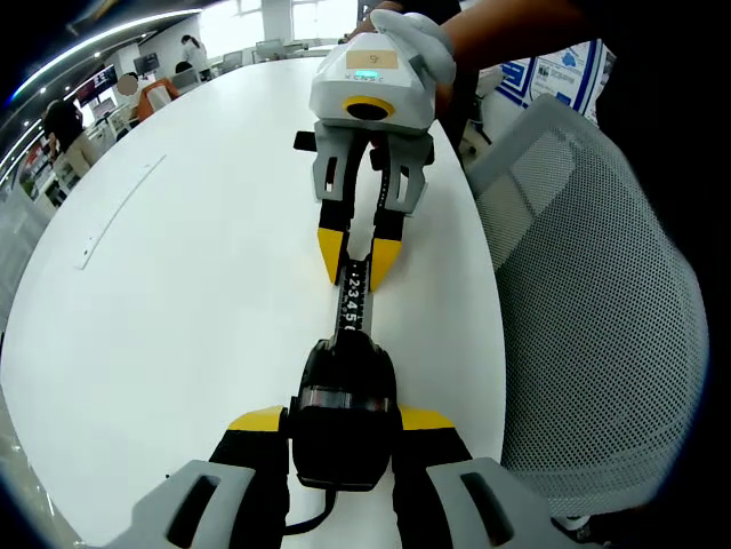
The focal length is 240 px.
The boxy black tape measure at 344,400 appears at a camera distance of 0.08 m.
Between the spot at pixel 256,90 and the spot at pixel 507,395, the object deeper in the scene is the spot at pixel 256,90.
The scene depth at the spot at pixel 218,403 is 0.16 m.
